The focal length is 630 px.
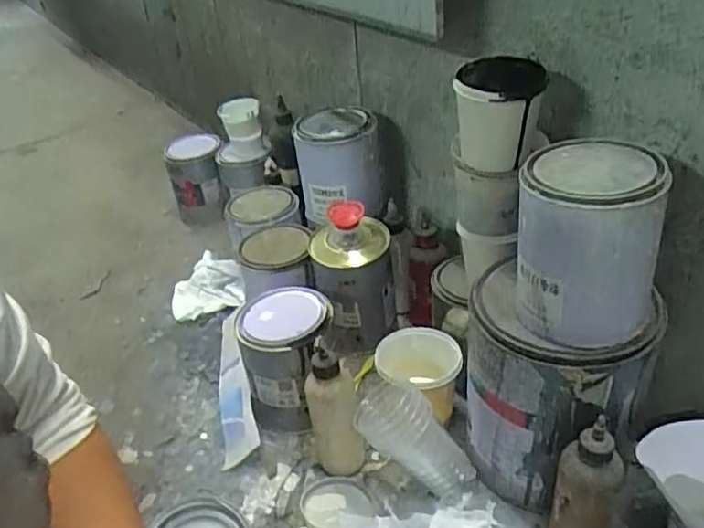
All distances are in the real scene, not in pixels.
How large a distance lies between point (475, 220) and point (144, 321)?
1.746 ft

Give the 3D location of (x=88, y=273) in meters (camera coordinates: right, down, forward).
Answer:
(-0.456, 0.017, 1.087)

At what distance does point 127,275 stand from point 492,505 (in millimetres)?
672

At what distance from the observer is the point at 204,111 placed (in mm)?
1395

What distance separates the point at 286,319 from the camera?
0.68m

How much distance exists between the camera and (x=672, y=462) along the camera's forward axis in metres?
0.54

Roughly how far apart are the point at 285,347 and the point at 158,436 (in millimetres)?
216

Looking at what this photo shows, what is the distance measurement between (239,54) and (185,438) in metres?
0.71

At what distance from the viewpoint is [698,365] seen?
55.9 centimetres

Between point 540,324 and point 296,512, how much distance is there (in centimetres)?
31.0

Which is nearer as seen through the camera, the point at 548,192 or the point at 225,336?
the point at 548,192

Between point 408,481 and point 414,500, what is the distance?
0.02 meters

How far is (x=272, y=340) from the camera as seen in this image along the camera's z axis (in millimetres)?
659

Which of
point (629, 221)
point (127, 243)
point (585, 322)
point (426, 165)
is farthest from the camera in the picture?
point (127, 243)

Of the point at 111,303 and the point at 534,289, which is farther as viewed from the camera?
the point at 111,303

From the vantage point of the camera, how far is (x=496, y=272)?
597 mm

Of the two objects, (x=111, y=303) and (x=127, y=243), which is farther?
(x=127, y=243)

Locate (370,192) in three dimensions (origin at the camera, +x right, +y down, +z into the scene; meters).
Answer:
(0.023, -0.089, 0.781)

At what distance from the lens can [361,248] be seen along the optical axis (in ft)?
2.43

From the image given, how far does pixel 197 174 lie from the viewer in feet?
3.58

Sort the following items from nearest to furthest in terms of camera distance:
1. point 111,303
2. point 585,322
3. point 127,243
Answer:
1. point 585,322
2. point 111,303
3. point 127,243

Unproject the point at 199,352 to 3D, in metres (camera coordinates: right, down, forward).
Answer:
(-0.207, 0.120, 0.855)

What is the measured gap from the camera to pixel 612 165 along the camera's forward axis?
1.581 ft
